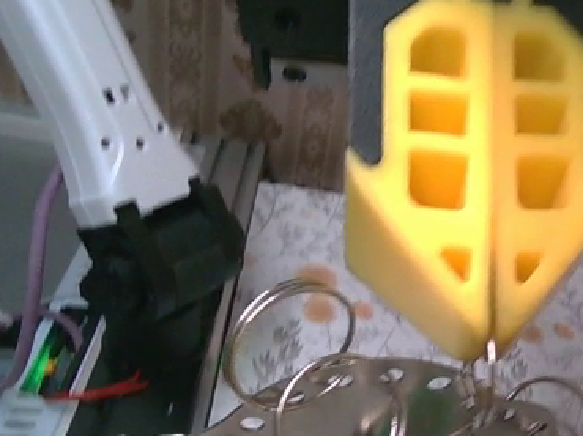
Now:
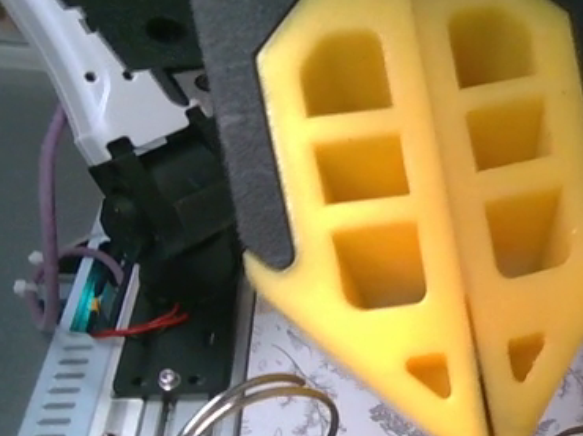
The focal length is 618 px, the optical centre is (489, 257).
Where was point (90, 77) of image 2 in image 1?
[105, 143]
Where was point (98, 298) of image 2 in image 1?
[53, 361]
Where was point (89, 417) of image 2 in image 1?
out of view
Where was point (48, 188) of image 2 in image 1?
[40, 240]
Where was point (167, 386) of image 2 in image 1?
out of view
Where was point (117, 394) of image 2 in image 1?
out of view
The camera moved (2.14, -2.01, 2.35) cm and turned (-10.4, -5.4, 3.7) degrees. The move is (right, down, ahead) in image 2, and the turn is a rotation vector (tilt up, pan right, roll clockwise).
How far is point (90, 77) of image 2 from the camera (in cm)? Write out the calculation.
In image 1: (105, 143)
Lens distortion: too large to triangulate
Depth ~ 33.5 cm
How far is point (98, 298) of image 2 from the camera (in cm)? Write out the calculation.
In image 1: (53, 361)
Lens distortion: too large to triangulate
Depth ~ 45.1 cm
